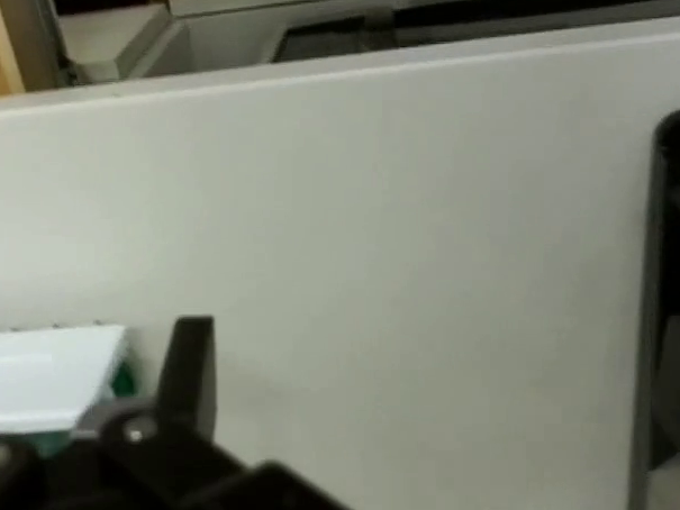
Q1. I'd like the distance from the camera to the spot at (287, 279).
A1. 0.604 m.

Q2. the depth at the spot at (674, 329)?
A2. 0.159 m.

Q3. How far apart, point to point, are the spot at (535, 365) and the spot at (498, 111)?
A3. 0.207 m.

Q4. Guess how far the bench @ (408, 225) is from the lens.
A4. 0.582 m.

